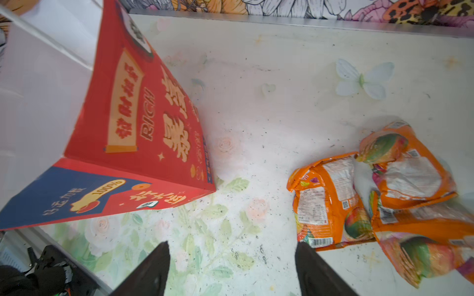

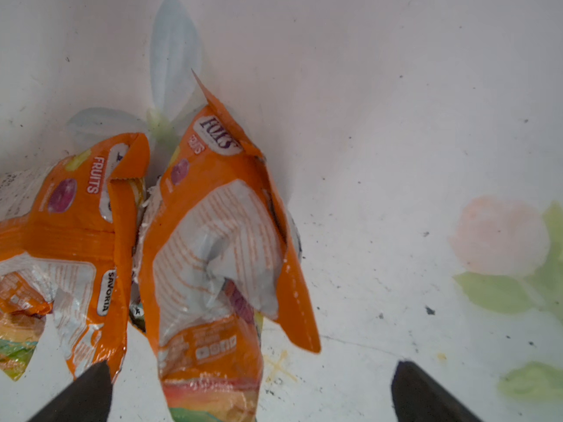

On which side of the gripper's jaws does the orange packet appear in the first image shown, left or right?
right
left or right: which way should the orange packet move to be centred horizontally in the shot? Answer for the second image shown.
right
